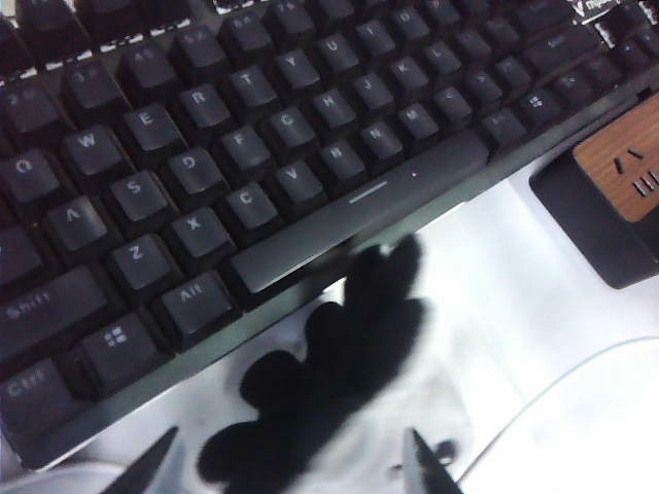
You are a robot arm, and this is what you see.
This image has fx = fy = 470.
- How far is it from the spot seen at (x=340, y=381) over to the spot at (x=406, y=190), in m?
- Around 0.077 m.
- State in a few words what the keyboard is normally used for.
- Typing on a computer
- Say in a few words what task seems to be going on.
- Possibly reaching for the dark, lumpy object
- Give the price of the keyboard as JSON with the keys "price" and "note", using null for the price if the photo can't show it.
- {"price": null, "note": "The photo doesn't show what the keyboard cost."}
